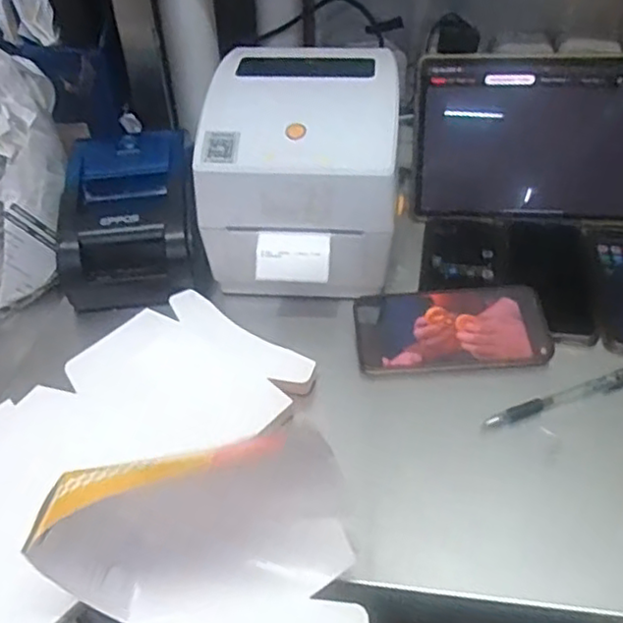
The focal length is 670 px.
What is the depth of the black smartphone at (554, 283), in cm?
61.3
